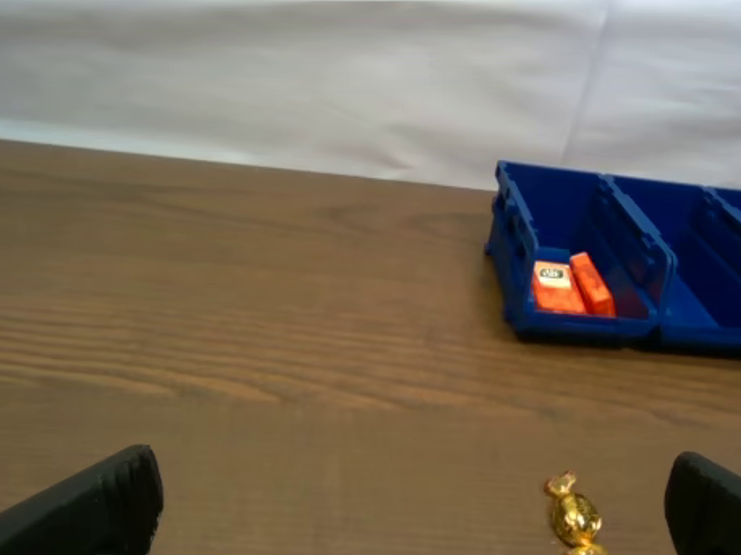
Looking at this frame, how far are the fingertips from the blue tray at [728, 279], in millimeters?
The separation between the fingertips and the blue tray at [728, 279] measures 445 mm.

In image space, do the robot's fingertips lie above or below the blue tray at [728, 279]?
In the camera image, the robot's fingertips are below the blue tray at [728, 279].

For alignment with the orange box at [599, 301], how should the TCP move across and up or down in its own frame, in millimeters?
To line the gripper up with the orange box at [599, 301] in its own frame, it should move 142 mm to the right and 113 mm down.

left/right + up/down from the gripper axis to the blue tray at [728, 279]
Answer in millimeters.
The in-plane displacement from the gripper axis to the blue tray at [728, 279] amounts to 266 mm to the right and 114 mm down.

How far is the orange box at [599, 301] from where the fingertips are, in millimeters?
The separation between the fingertips and the orange box at [599, 301] measures 343 mm.

